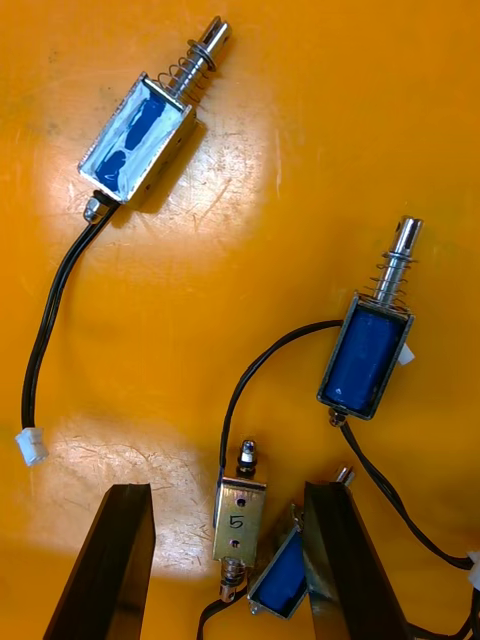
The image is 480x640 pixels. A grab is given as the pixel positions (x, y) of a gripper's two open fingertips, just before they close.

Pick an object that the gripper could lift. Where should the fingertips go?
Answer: [[295, 301], [427, 340]]

